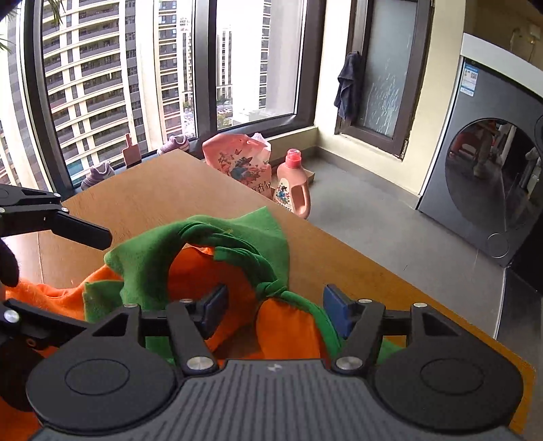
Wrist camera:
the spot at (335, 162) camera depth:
149.6 centimetres
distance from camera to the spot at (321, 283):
21.3 centimetres
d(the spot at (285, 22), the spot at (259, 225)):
155.1 centimetres
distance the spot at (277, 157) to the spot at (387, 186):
63.2 centimetres
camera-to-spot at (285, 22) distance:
116.1 centimetres
